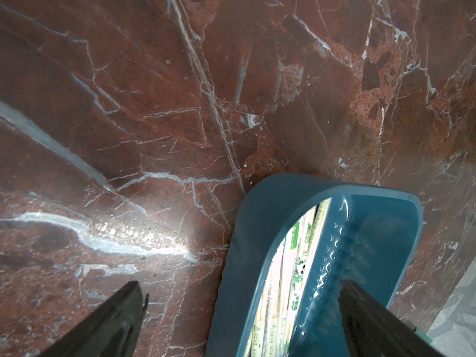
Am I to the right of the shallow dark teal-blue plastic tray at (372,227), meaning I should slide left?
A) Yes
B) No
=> B) No
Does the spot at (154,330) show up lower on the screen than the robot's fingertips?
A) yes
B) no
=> A) yes
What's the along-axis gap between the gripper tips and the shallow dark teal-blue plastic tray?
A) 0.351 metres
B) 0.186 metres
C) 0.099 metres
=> C) 0.099 metres
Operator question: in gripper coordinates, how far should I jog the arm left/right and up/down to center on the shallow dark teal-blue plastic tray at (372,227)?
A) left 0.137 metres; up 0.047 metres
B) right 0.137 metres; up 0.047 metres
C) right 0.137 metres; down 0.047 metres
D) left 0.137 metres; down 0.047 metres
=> C) right 0.137 metres; down 0.047 metres
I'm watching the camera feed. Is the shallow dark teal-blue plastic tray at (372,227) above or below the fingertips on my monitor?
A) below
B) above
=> B) above
